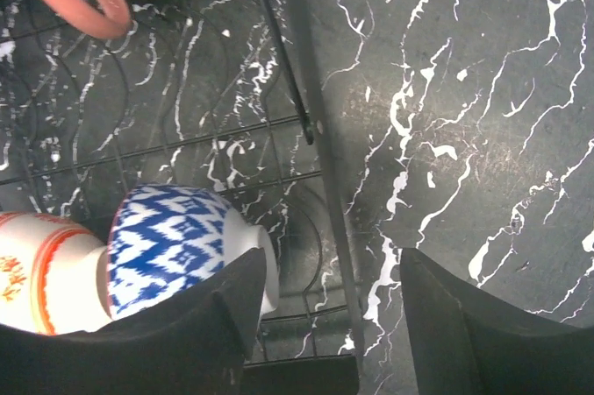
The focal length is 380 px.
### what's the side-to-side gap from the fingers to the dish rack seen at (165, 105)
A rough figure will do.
Left: 4 inches.

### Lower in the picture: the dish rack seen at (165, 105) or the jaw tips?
The jaw tips.

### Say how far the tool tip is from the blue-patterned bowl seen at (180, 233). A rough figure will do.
3 inches.

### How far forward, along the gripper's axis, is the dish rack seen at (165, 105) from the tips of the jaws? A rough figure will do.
6 inches.

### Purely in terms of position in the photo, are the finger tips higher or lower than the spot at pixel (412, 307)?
Higher.

